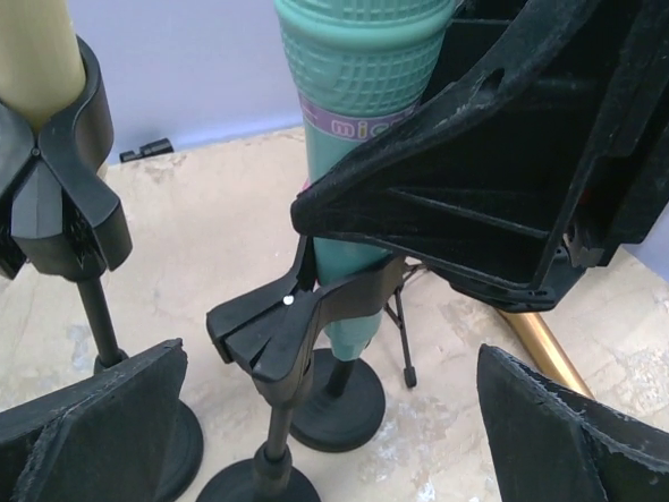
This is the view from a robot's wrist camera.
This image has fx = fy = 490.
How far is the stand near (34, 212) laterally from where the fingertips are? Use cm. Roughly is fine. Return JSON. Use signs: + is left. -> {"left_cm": 10}
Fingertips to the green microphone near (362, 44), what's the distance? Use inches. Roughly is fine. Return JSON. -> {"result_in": 3}
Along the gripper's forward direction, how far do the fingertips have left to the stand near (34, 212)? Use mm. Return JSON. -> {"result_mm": 47}
